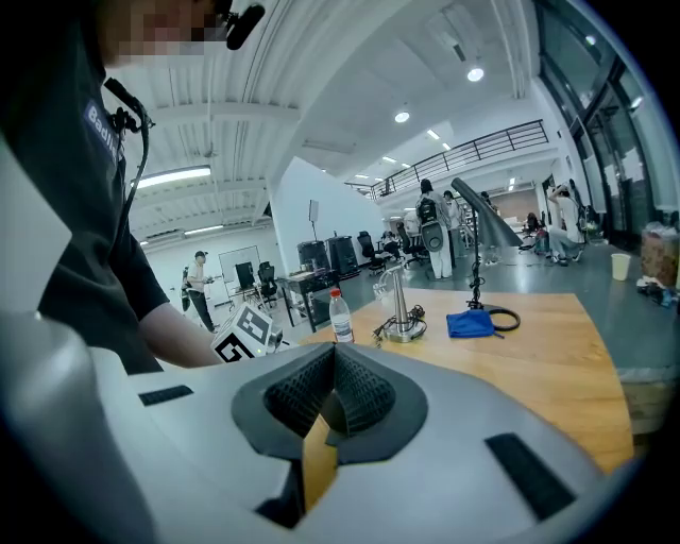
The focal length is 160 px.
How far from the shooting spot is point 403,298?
0.54 m

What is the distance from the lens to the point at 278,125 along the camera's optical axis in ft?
5.61

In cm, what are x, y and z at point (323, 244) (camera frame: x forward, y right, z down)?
(359.0, -38.3, -55.1)

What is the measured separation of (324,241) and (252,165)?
7.483 feet

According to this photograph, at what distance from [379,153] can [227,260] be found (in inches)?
214.27

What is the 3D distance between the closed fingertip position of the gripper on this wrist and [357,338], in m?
0.54

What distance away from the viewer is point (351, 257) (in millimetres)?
4007

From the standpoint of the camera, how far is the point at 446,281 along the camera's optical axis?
2.24 meters

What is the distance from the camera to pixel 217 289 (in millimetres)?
3832

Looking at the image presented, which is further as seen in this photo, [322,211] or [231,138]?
[322,211]

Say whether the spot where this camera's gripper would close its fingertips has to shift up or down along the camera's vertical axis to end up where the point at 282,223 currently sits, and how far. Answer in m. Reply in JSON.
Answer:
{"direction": "up", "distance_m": 1.022}

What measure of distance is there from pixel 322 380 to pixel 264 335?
0.17 m

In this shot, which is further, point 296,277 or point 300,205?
point 300,205

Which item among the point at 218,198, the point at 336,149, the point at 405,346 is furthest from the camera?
the point at 336,149

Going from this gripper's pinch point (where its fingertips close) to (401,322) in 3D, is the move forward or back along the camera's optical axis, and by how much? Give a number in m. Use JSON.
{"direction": "forward", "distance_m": 0.441}

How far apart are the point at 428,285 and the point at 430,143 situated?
4.92 metres

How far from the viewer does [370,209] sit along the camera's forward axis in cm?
501.4

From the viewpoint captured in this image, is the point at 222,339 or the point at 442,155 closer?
the point at 222,339

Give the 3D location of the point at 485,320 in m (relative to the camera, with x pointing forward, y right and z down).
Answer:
(0.428, 0.498, 0.177)

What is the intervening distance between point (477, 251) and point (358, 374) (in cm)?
65.9

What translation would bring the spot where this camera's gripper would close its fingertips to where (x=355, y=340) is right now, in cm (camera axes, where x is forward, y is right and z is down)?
(48.0, 6.5, 22.3)

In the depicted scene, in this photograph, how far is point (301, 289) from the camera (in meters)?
1.72

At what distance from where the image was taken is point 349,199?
4.47 metres

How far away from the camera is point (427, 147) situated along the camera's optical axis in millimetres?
4170

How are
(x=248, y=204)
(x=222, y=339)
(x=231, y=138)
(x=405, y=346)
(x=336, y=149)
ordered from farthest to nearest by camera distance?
(x=248, y=204) → (x=336, y=149) → (x=231, y=138) → (x=405, y=346) → (x=222, y=339)

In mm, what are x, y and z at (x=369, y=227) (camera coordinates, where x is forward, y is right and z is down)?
(4922, 908, -1303)

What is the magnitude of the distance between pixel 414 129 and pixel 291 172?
3.46 m
